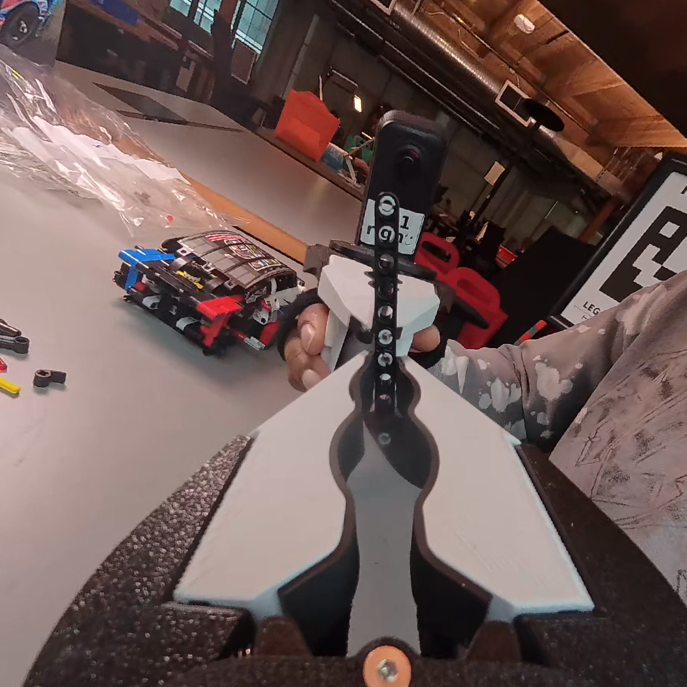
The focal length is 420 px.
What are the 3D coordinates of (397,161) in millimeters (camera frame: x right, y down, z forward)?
(36, -108, 275)

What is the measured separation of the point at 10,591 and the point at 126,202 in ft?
1.386

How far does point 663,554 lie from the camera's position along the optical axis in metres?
0.205

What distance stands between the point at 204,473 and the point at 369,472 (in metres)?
0.271

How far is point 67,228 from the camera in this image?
0.448 metres

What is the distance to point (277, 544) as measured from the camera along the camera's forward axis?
0.069 meters

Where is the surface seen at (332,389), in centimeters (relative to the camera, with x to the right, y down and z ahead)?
(-0.2, 1.3, 11.3)

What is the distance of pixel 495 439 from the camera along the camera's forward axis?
91 mm

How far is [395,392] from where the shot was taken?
13.5cm

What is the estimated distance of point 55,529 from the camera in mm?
195

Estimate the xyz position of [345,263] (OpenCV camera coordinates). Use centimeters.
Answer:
(0.3, -4.1, 24.1)

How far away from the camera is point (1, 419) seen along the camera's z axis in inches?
9.20

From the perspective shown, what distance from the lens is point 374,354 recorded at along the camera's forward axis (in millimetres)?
138

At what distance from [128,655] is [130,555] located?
17mm

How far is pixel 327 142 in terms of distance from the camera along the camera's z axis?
2822mm
